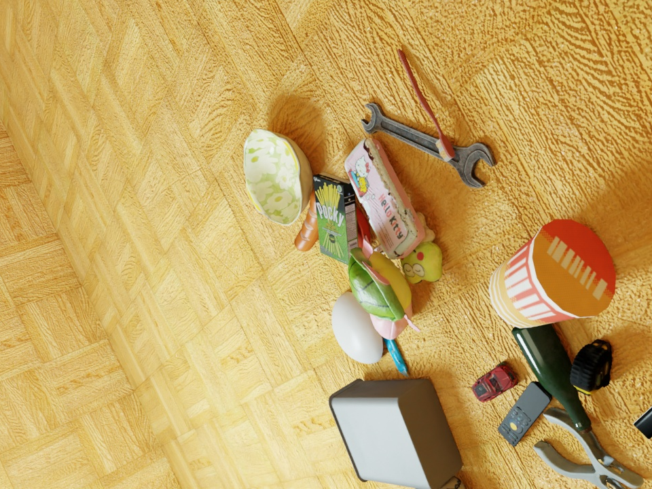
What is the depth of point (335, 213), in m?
1.073
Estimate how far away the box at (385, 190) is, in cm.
98.7
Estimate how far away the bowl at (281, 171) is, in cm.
119.6
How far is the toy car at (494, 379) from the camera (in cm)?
98.7
